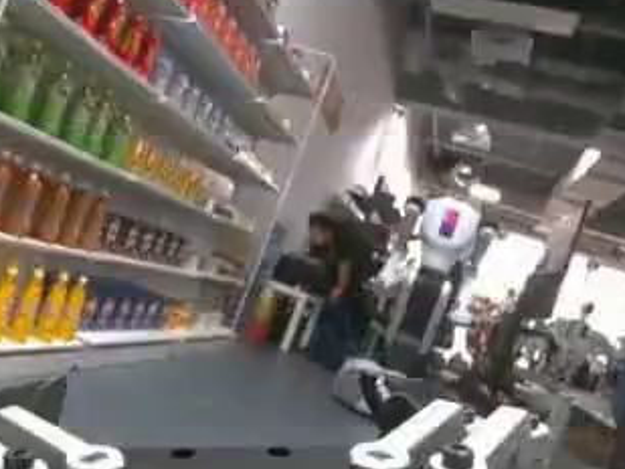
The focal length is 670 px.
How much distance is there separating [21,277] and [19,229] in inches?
8.27

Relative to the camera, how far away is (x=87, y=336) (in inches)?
98.47

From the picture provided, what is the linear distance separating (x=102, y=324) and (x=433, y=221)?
6.569 ft

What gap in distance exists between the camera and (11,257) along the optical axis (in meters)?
1.916

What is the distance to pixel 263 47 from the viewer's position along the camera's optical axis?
3.293 metres

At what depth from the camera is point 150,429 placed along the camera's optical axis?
213.8 centimetres

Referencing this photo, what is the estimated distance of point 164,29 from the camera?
2412mm

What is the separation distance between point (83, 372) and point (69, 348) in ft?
0.623

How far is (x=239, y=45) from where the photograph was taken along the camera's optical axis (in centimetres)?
281.7

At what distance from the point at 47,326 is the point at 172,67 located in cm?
109.7

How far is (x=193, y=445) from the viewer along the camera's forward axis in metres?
2.158

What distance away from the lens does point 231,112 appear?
11.563ft

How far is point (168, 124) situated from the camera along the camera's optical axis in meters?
2.698

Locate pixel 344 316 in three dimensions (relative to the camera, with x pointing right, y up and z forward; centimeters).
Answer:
(22.6, -63.6, 535.6)

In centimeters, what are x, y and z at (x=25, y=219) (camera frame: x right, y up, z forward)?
(-85.2, 4.5, 187.8)

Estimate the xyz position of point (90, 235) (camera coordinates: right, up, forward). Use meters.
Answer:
(-0.791, -0.004, 2.291)
